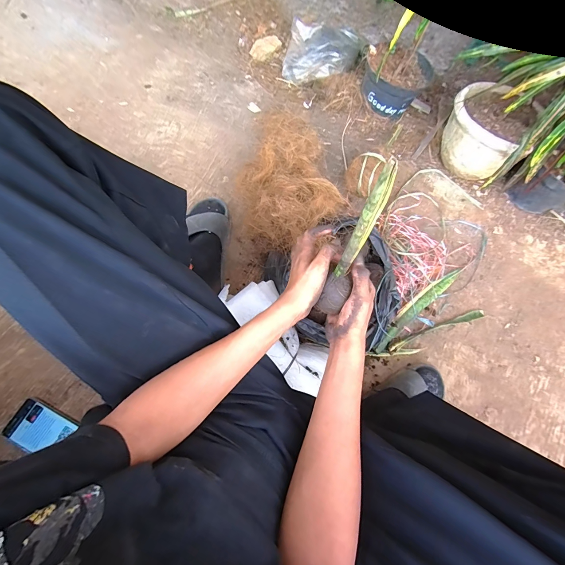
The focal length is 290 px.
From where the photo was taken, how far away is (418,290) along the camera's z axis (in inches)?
26.64

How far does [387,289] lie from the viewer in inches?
21.87

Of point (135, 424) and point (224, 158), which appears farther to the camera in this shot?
point (224, 158)

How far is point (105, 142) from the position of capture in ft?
2.480

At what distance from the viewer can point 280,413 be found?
0.375 m

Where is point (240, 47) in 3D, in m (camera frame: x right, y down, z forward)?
(-0.132, -0.735, 0.913)

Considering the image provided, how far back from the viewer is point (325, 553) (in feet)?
0.908

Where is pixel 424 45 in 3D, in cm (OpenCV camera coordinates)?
(47.0, -78.4, 96.6)

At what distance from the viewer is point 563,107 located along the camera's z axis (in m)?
0.561

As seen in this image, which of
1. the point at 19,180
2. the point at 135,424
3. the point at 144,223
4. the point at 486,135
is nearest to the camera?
the point at 19,180

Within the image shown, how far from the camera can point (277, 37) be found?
0.905m

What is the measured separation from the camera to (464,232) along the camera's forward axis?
0.758m

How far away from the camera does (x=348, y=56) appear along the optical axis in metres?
0.835

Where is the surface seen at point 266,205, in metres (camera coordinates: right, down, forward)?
(-0.028, -0.135, 0.515)

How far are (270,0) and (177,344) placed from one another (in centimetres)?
121.5

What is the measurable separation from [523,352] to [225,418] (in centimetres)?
71.7

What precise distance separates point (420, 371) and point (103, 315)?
1.915 feet

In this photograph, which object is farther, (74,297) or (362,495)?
(362,495)

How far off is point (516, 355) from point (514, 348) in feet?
0.050

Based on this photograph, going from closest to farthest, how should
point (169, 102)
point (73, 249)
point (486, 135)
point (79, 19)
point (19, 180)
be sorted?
point (19, 180), point (73, 249), point (486, 135), point (169, 102), point (79, 19)

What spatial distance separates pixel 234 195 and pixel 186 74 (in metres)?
0.453

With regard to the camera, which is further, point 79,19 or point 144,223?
point 79,19

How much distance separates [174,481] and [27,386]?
47.7 cm
